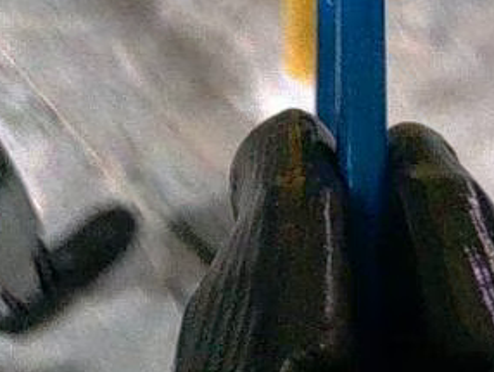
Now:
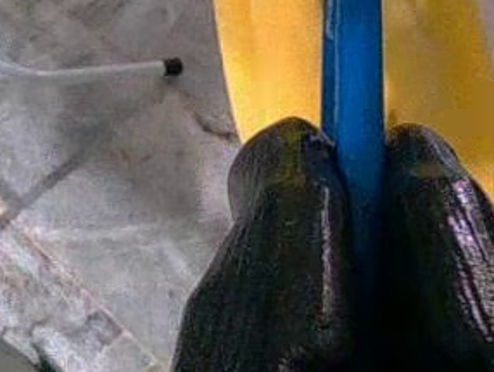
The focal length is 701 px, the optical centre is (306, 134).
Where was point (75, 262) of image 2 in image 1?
[19, 49]
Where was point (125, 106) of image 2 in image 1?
out of view
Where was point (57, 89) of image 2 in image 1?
out of view
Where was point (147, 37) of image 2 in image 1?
out of view
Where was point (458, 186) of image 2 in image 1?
on the gripper
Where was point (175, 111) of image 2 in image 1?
out of view
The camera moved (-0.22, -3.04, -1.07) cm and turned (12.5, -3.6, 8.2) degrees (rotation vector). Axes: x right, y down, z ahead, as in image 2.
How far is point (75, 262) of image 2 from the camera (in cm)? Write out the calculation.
In image 1: (19, 49)
Lens distortion: small
Corrected for the turn = (19, 49) rotated by (-12.5, 3.6, -8.2) degrees = (70, 240)
Shift in y = 240 - 262 = -22 px
Pixels from centre = 240 - 134 = 106 px
Depth = (focal length * move down - pixels from centre * move ahead) / shift = (701 * (-3.04) - 106 * (-1.07)) / (-22) = (-2131.04 - (-113.42)) / (-22) = -2017.62 / (-22) = 91.7 cm
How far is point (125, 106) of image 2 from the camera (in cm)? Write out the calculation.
In image 1: out of view, so can't triangulate
Estimated depth ≈ 104.1 cm
